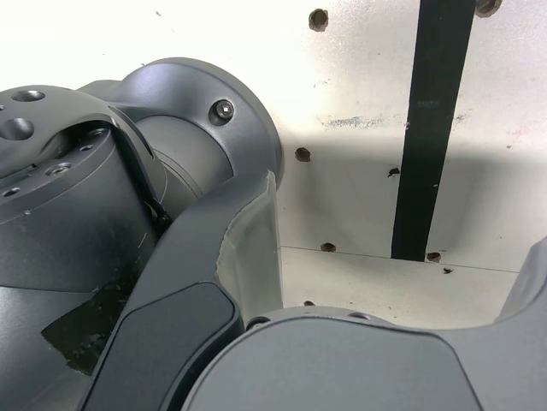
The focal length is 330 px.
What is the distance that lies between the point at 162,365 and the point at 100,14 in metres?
0.179

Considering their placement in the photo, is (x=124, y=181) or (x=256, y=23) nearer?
(x=124, y=181)

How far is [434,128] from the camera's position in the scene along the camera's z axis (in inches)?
6.25

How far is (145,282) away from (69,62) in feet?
0.570

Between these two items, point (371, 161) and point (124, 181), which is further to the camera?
point (371, 161)

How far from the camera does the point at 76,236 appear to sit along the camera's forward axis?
91 millimetres

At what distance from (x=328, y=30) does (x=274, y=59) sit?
0.028 metres

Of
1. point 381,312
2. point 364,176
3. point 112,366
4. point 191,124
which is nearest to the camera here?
point 112,366

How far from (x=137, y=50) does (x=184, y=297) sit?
154 millimetres

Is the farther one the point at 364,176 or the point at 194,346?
the point at 364,176

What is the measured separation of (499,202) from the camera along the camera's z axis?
17.2cm

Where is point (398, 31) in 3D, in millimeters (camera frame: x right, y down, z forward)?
(54, -73, 139)

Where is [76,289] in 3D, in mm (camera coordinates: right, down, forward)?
(-56, 24, 96)

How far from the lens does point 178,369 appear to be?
0.193ft

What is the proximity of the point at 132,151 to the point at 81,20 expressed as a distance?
0.386 ft

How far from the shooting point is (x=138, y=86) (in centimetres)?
16.8

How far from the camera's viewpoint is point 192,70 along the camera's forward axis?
0.535 ft

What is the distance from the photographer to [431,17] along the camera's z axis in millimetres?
133

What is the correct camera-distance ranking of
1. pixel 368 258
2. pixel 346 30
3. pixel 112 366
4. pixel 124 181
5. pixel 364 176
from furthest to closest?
pixel 368 258 → pixel 364 176 → pixel 346 30 → pixel 124 181 → pixel 112 366

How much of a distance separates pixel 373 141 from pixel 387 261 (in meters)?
0.086

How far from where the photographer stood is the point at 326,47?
150 mm

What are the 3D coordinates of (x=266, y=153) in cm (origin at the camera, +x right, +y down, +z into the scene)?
(-0.2, -2.8, 17.8)

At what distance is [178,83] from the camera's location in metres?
0.164
